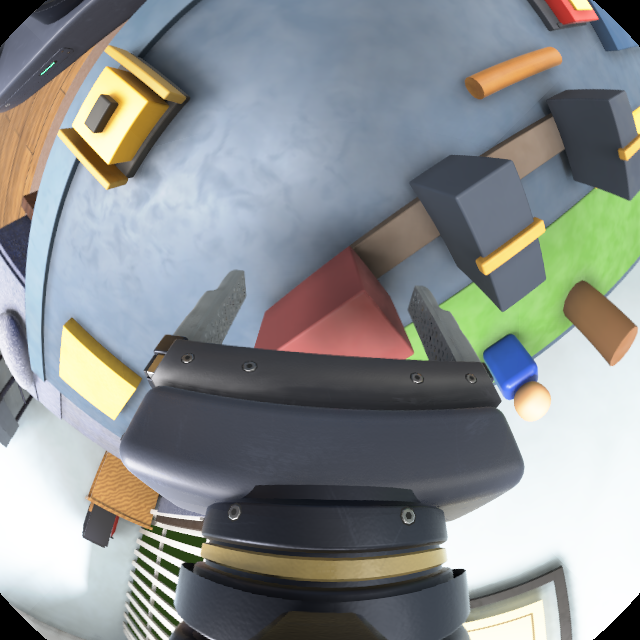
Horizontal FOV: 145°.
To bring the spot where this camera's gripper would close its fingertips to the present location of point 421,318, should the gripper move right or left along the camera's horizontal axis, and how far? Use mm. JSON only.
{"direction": "right", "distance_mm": 54}

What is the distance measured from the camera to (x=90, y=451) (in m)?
1.637

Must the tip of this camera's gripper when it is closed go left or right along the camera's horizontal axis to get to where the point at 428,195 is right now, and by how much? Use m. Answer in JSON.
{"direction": "right", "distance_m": 0.073}

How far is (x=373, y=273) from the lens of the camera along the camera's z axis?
0.767 ft

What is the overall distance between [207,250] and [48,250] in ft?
0.910

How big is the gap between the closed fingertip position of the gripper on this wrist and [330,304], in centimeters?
1.0

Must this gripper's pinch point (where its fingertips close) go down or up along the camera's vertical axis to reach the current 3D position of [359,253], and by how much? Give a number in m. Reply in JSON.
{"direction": "up", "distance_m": 0.041}

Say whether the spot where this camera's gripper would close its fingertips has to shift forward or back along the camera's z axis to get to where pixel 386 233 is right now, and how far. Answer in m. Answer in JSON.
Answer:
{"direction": "forward", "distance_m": 0.048}

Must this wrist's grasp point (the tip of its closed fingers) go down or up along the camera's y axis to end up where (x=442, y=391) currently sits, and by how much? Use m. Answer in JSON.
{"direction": "down", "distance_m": 0.041}

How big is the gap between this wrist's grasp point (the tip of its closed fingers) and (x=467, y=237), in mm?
98

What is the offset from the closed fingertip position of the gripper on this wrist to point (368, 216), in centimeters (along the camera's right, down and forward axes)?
(3.8, -7.5, 5.4)

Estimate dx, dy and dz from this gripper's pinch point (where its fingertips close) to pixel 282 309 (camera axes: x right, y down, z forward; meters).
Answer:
(-0.039, 0.010, 0.061)

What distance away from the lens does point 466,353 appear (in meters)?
0.102

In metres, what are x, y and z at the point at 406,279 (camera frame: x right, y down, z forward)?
(0.091, -0.043, 0.253)

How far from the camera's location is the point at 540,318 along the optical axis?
277 mm

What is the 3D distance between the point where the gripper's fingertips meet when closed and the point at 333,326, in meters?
0.024

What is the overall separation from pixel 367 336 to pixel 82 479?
316.2cm

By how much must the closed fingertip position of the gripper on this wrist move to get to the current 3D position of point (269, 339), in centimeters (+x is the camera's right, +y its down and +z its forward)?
(-4.6, 3.5, 3.6)

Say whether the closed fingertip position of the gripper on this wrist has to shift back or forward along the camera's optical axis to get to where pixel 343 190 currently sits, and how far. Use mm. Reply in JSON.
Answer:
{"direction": "forward", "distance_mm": 40}

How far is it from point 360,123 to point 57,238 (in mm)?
404
